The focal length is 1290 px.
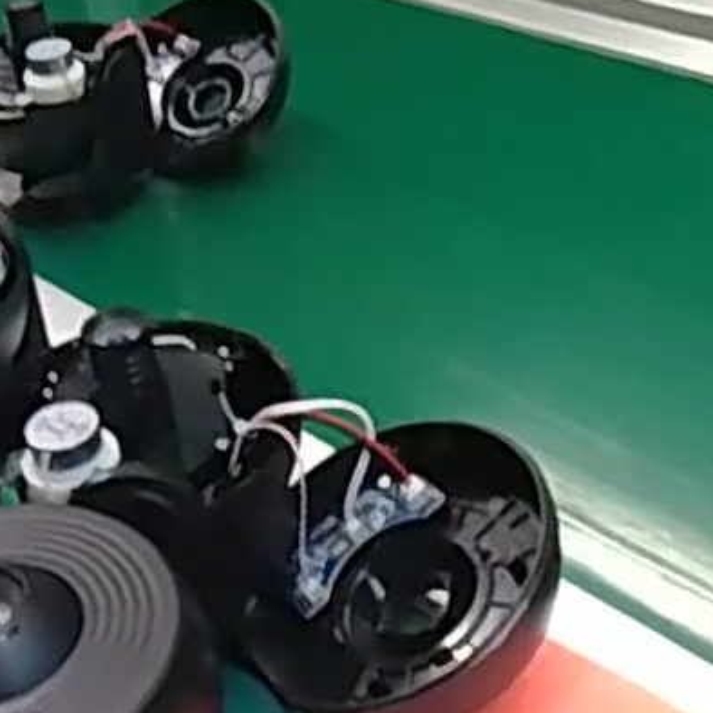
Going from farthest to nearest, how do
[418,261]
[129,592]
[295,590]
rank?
1. [418,261]
2. [295,590]
3. [129,592]

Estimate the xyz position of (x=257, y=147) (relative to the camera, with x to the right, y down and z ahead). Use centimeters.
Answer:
(-5.8, -12.2, 75.2)

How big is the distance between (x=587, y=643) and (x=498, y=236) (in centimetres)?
27.0

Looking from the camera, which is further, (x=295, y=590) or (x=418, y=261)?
(x=418, y=261)

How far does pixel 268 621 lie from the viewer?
1.488 feet

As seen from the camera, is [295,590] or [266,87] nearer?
[295,590]

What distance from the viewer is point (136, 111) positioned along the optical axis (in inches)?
27.85

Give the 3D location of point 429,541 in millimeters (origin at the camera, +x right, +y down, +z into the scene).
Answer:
(26, 66, 465)

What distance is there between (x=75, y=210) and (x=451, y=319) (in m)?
0.219

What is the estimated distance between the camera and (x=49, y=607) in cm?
33.5

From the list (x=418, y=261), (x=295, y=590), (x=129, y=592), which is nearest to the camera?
(x=129, y=592)

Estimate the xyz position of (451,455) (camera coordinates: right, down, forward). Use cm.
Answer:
(3.6, 3.8, 50.5)

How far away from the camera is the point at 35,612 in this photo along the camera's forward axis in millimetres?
333

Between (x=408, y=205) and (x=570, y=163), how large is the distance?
0.092 meters

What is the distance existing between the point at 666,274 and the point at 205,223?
24.6 centimetres

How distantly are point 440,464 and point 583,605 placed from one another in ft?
0.251

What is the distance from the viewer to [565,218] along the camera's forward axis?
697 mm

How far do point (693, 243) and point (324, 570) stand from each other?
0.316m

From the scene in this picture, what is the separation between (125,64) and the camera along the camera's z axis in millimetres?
683

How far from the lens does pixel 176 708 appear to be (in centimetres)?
35.0

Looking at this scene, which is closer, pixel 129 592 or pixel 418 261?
pixel 129 592

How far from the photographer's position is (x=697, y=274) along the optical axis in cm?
66.6

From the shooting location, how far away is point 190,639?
364mm
